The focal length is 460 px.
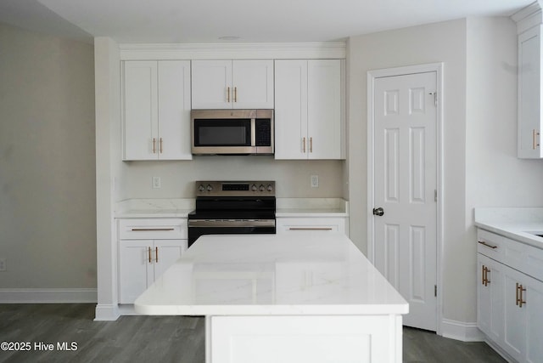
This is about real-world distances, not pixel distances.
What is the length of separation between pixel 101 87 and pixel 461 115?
113 inches

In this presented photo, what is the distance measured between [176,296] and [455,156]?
2.59 m

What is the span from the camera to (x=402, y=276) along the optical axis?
3.62 m

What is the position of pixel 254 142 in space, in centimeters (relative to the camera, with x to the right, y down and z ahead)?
(-15, -34, 408)

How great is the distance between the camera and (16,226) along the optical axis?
436cm

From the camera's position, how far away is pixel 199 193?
4.38 m

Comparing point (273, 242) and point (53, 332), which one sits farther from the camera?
point (53, 332)

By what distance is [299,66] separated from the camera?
161 inches

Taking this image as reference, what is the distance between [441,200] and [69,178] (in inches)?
129

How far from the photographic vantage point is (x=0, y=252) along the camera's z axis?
436 cm

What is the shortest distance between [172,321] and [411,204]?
211cm

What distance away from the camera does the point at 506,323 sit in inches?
112

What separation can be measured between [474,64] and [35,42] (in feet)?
12.5

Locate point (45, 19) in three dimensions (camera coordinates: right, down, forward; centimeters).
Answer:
(-176, -126, 359)

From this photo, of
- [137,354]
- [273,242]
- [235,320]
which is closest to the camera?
[235,320]

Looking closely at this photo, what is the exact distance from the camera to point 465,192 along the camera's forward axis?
332cm

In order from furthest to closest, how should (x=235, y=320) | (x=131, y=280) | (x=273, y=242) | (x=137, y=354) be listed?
(x=131, y=280), (x=137, y=354), (x=273, y=242), (x=235, y=320)

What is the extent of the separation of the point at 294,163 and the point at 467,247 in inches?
68.9

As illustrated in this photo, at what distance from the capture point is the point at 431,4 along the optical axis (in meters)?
3.07

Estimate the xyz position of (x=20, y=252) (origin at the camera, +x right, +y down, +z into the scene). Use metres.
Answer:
(-2.37, 0.67, 4.36)

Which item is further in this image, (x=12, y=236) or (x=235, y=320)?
(x=12, y=236)

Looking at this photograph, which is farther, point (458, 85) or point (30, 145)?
point (30, 145)

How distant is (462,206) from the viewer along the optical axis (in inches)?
131
